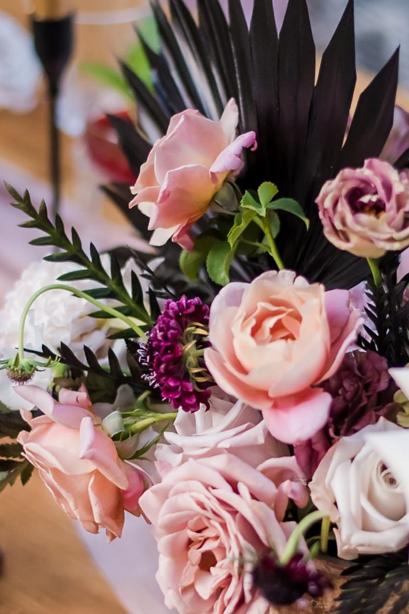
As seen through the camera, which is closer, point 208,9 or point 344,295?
point 344,295

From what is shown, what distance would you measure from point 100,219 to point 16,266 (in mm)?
115

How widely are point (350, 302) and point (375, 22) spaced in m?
1.71

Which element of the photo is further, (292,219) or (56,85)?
(56,85)

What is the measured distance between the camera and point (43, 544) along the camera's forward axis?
1011 mm

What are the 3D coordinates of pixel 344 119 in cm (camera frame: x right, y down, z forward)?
(7, -10, 70)

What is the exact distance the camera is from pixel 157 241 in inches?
26.7

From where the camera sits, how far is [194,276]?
0.73 m

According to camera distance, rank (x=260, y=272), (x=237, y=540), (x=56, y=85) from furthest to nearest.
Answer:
(x=56, y=85)
(x=260, y=272)
(x=237, y=540)

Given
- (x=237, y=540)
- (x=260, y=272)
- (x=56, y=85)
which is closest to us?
(x=237, y=540)

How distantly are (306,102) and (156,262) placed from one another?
298mm

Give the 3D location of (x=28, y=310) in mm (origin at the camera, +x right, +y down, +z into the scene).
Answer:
(-97, 2, 737)

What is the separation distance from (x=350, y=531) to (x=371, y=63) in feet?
5.83

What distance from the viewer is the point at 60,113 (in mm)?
1380

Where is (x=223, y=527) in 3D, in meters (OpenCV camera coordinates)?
(0.01, 0.11, 0.63)

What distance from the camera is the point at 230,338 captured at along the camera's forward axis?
63 cm

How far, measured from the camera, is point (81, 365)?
0.73m

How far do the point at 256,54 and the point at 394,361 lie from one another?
181 millimetres

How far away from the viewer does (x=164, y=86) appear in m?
0.83

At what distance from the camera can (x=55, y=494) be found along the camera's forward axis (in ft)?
2.36

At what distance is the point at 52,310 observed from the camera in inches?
29.2

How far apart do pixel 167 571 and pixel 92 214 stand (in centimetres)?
78
